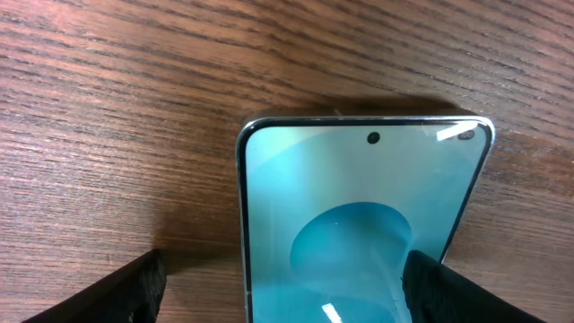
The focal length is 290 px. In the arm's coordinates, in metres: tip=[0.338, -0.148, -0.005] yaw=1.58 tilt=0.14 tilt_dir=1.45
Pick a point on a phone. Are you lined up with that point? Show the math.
Phone: at (357, 182)
Spot straight below the gripper: (283, 261)
Offset right in the image ≈ 0.021 m
Offset up in the image ≈ 0.030 m
Image right, in the arm's axes = (cos(yaw), sin(yaw)) = (cos(1.58), sin(1.58)) = (-0.009, 1.000)
Image up, in the arm's axes = (-sin(yaw), cos(yaw)) = (-1.000, -0.009)
Move = offset right * image right + offset up * image up = 0.021 * (-0.009, 1.000) + 0.030 * (-1.000, -0.009) = (-0.030, 0.021) m
Target = tip + move = (0.338, -0.148) + (-0.030, 0.021) = (0.308, -0.127) m
Distance to move = sqrt((-0.030)^2 + 0.021^2) = 0.037 m
Lined up (within 0.02 m)? 0.037 >= 0.02, so no
